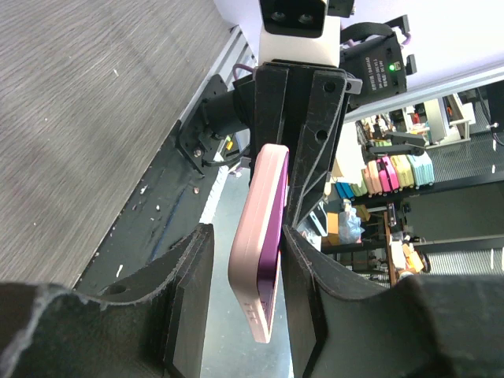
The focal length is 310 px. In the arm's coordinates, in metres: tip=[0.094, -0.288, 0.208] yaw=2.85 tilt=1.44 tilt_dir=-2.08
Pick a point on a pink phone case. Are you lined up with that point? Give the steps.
Pink phone case: pixel (254, 259)
Spot straight below the gripper: (32, 269)
Error right in the picture ≈ -0.019 m (as if seen from straight overhead; perspective puts the point's pixel right of the landing spot)
Error up in the picture ≈ -0.020 m (as if seen from straight overhead; perspective puts the point's pixel above the landing spot)
Picture right, in the arm's axes = (cos(yaw), sin(yaw)) = (cos(2.85), sin(2.85)) = (-0.958, 0.287)
Picture up, in the arm's axes = (-sin(yaw), cos(yaw)) = (-0.287, -0.958)
Move = error right × picture right + error up × picture up = -0.019 × (-0.958, 0.287) + (-0.020) × (-0.287, -0.958) = (0.024, 0.014) m
Goal = tip + move = (0.094, -0.288) + (0.024, 0.014) = (0.118, -0.274) m
Length of the move = √(0.024² + 0.014²) = 0.028 m
Lined up (within 0.02 m)? 0.028 ≥ 0.02, so no
